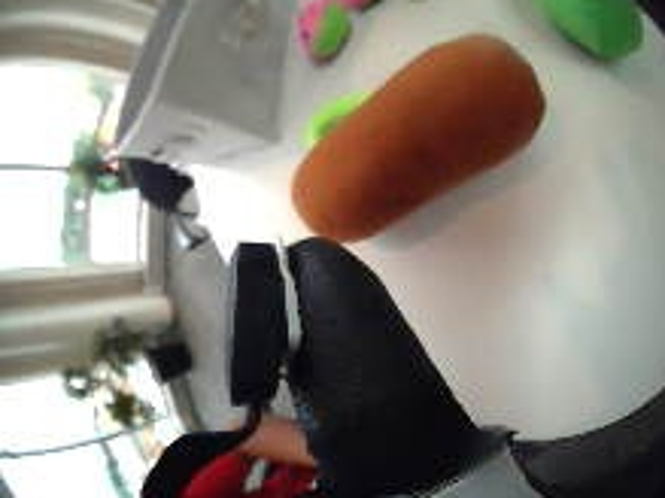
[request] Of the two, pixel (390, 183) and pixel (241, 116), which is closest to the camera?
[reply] Pixel (390, 183).
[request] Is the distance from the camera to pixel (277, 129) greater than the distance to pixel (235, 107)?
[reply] Yes.
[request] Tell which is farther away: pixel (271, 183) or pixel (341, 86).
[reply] Pixel (271, 183).
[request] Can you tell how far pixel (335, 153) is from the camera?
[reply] 13.5 cm.
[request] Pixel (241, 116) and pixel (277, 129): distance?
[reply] 5.4 cm.
